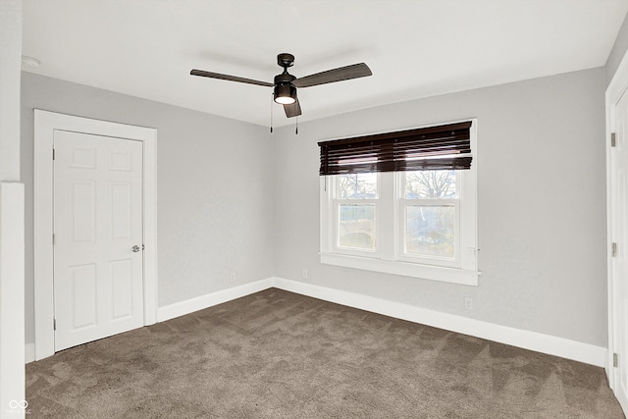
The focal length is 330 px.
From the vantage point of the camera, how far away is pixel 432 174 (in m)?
3.67

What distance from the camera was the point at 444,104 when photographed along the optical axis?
3.49 m

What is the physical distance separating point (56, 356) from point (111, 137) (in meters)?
2.11

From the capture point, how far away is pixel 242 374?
2627mm

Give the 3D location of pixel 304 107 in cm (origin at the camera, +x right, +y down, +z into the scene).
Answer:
(-12, -126, 402)

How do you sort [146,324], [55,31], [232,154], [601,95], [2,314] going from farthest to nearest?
[232,154] > [146,324] > [601,95] > [55,31] > [2,314]

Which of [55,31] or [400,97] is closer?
[55,31]

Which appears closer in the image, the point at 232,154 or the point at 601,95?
the point at 601,95

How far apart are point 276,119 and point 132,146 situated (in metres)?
1.87

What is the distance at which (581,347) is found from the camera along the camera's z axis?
2797mm

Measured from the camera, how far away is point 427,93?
3502 millimetres

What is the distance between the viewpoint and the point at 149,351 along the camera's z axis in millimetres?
3021

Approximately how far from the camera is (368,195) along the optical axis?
4188 millimetres

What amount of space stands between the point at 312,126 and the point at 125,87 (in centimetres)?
231

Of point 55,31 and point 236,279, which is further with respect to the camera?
point 236,279

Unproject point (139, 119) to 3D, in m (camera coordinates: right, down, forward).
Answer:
(-1.90, -0.99, 3.56)

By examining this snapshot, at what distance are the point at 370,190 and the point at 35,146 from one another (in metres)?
3.44

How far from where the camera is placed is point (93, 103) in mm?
3211

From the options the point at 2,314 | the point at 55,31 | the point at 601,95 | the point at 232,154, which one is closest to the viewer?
the point at 2,314

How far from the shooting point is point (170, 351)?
3.02m

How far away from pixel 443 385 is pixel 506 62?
2.63 m

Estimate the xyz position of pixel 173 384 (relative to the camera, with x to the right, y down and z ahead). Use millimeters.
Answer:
(-1078, 1337, 2490)

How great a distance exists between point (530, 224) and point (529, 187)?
34 centimetres
